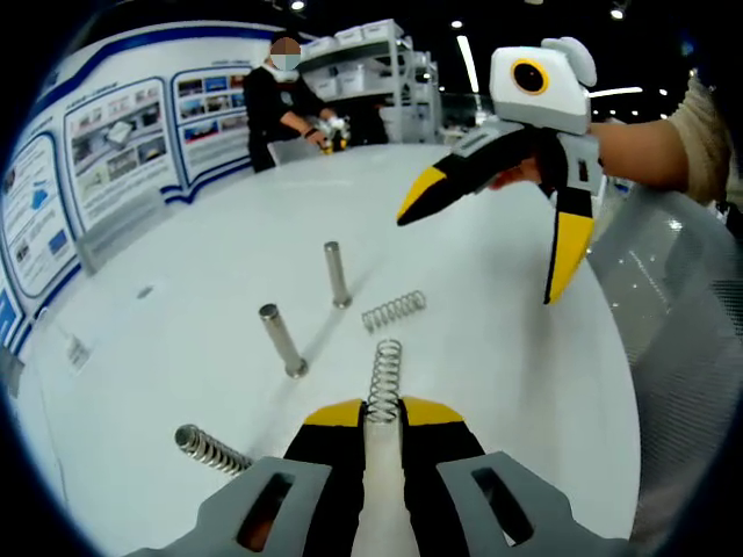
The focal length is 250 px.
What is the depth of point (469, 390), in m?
0.138
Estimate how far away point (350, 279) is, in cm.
24.3
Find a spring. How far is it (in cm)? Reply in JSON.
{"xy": [411, 302], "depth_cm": 20.4}
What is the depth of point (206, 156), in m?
1.543
